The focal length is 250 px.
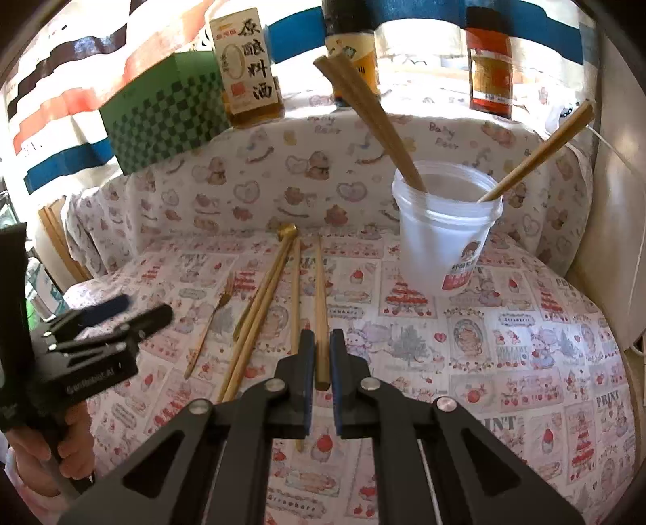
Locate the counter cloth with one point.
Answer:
(504,363)

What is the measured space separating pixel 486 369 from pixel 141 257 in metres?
0.508

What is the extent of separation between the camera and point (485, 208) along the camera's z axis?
141 millimetres

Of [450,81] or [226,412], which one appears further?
[450,81]

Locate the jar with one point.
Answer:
[440,238]

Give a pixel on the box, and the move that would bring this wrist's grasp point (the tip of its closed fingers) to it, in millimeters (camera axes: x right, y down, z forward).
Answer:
[161,117], offset (-195, -225, 80)

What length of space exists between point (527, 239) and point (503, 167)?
110 mm

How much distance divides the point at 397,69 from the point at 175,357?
18.99 inches

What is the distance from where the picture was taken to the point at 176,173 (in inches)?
11.18

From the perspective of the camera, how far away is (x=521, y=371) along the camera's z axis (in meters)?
0.140

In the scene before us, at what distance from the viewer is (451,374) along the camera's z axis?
0.157 metres

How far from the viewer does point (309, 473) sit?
12.1 centimetres

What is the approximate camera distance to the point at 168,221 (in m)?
0.351

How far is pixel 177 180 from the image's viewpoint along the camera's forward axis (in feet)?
0.954

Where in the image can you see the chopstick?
[321, 307]

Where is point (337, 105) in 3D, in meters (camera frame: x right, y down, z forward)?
(0.021, -0.207, 0.255)

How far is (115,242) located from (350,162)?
53.1 cm

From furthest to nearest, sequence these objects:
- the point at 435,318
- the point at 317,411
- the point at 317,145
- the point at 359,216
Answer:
1. the point at 359,216
2. the point at 317,145
3. the point at 435,318
4. the point at 317,411

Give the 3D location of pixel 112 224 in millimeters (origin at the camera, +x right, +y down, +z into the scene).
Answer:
(-444, -103, 380)

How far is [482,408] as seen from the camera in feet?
0.428

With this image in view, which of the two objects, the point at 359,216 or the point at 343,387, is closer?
the point at 343,387
